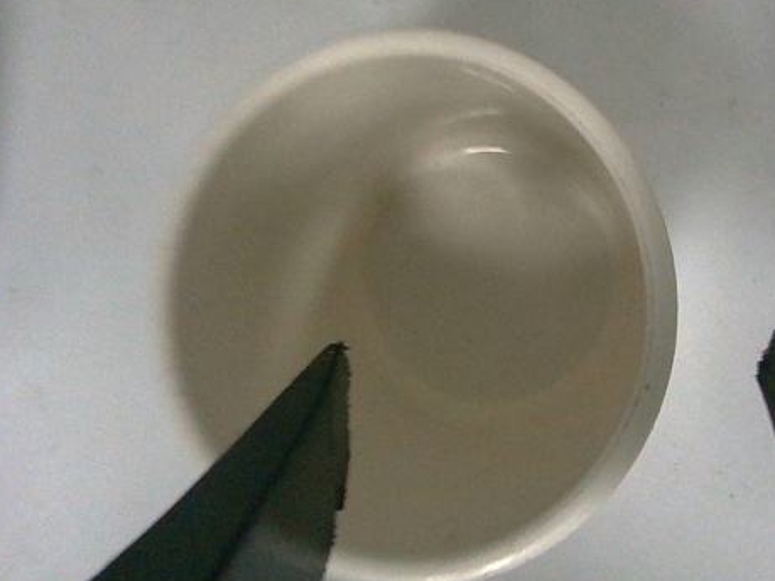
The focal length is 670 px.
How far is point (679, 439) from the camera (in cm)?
18.8
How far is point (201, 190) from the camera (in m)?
0.128
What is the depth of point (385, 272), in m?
0.203
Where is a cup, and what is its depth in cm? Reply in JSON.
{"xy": [436, 294], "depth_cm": 20.0}
